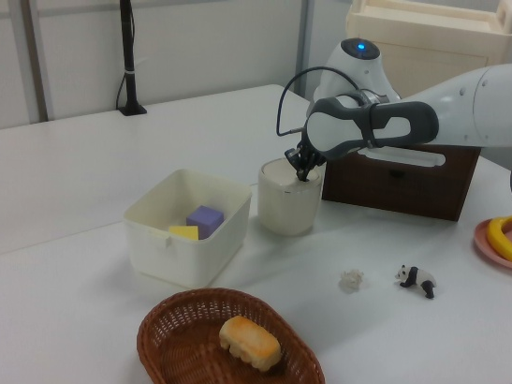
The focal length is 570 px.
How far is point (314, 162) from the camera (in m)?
1.200
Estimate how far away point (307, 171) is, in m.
1.231
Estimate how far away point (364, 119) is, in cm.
86.1
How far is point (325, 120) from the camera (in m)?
0.914
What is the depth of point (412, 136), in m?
0.812
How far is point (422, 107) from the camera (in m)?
0.791
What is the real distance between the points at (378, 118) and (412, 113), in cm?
5.9
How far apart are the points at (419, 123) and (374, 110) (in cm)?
7.8
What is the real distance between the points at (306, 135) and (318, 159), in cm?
8.7
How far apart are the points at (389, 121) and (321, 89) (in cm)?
23.9
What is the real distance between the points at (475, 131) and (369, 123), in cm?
15.9
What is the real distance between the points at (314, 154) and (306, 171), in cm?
7.5
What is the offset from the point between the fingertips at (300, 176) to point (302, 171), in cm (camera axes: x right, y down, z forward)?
0.3, -0.8, -2.9
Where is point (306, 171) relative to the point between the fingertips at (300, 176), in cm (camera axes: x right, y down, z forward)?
1.1, -0.7, -3.0
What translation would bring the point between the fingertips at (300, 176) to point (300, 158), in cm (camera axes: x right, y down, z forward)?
-0.1, -3.3, -5.0
